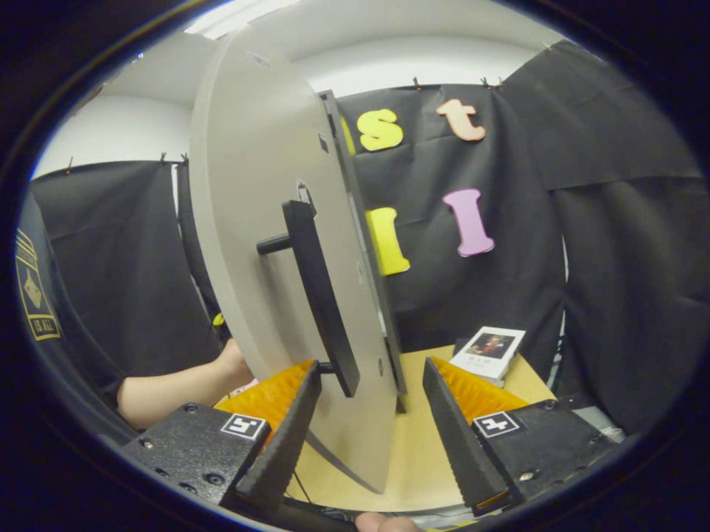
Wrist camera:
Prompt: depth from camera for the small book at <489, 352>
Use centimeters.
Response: Roughly 56.3 cm.

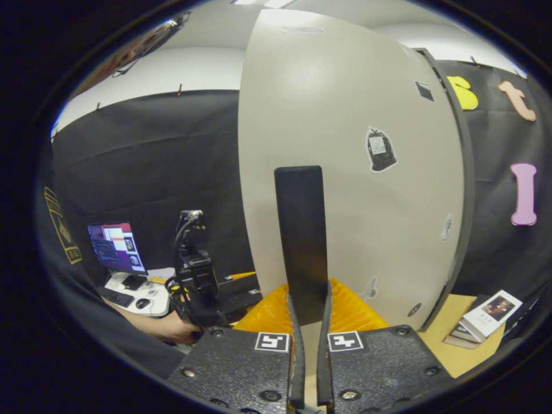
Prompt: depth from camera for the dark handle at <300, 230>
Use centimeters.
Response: Roughly 11.6 cm.

